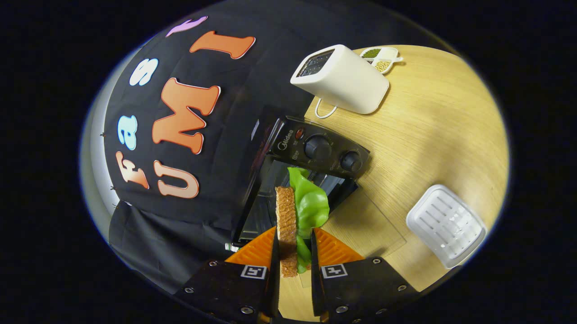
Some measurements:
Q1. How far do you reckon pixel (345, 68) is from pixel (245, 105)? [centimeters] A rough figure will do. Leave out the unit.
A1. 46

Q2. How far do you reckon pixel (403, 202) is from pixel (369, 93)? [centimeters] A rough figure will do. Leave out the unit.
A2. 23

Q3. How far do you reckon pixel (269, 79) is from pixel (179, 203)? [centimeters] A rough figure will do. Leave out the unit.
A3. 96

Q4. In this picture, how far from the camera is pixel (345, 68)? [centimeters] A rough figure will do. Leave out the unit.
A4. 19

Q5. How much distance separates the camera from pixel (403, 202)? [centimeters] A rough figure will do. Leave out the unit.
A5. 17

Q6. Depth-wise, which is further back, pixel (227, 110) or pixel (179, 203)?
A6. pixel (179, 203)

